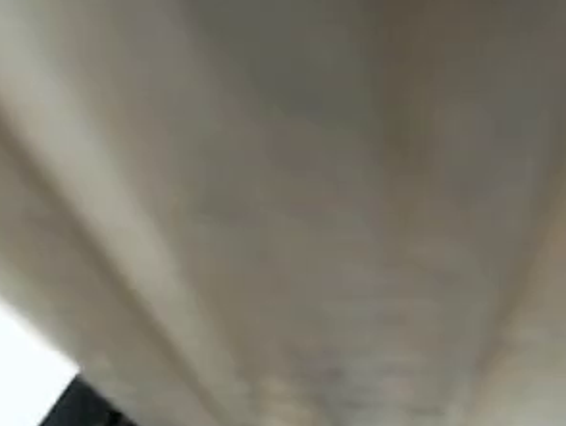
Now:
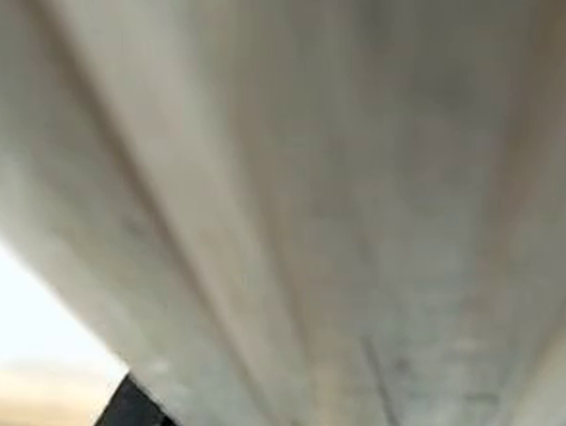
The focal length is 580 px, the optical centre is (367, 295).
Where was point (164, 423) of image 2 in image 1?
on the gripper
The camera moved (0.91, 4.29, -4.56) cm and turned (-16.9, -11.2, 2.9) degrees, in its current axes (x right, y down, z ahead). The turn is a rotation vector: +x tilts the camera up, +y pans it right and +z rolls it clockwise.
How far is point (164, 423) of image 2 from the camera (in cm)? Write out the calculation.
In image 1: it moves with the camera, so can't triangulate
Depth ≈ 6.6 cm
